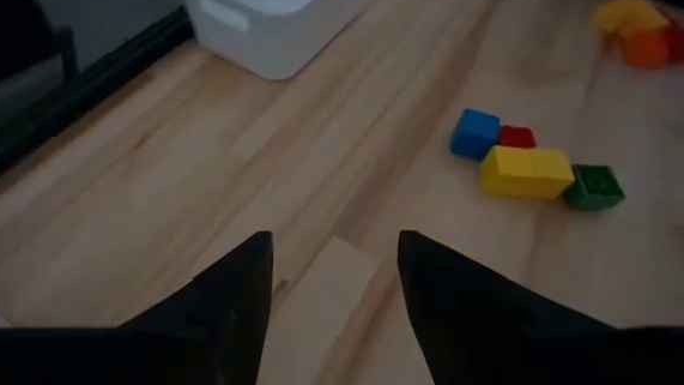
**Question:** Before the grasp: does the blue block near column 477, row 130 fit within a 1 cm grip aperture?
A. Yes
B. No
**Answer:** B.

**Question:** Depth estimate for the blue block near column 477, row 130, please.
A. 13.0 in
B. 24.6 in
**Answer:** A.

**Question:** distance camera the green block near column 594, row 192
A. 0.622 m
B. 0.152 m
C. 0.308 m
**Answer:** C.

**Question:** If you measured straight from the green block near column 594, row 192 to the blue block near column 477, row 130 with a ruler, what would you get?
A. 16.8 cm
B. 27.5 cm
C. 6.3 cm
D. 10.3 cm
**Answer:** D.

